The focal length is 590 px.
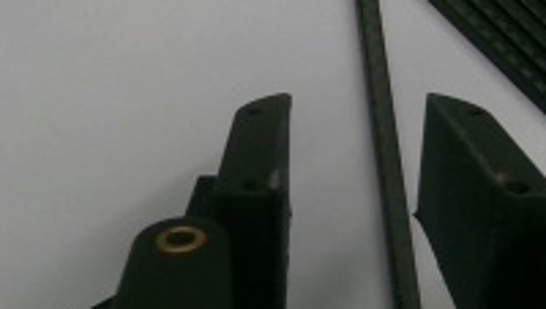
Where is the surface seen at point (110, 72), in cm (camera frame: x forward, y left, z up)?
(14.9, 4.0, 2.1)

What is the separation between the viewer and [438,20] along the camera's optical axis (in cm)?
15.9

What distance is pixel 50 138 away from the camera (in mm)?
142

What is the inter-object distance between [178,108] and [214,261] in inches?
3.31

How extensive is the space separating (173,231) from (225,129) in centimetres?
7.3

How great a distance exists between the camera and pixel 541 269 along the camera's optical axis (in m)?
0.072

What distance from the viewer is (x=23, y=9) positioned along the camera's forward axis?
0.156m

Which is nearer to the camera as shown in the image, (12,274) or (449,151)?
(449,151)

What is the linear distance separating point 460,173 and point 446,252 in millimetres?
13

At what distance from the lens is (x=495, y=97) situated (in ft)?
0.493

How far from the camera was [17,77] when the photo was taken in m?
0.148

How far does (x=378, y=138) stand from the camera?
0.470 feet

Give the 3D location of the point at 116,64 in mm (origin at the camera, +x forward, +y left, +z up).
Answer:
(150, 39, 23)

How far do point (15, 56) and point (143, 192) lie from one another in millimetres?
50

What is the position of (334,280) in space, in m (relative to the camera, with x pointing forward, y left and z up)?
(0.131, -0.014, -0.027)

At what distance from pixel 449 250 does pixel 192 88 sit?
0.267ft

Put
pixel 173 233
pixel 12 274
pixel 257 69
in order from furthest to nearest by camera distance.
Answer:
pixel 257 69, pixel 12 274, pixel 173 233

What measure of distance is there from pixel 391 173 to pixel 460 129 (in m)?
0.054

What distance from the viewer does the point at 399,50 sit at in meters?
0.155

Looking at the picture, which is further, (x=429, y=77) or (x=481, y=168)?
(x=429, y=77)

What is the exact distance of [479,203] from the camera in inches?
3.04

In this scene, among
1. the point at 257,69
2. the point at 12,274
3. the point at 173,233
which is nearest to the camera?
the point at 173,233
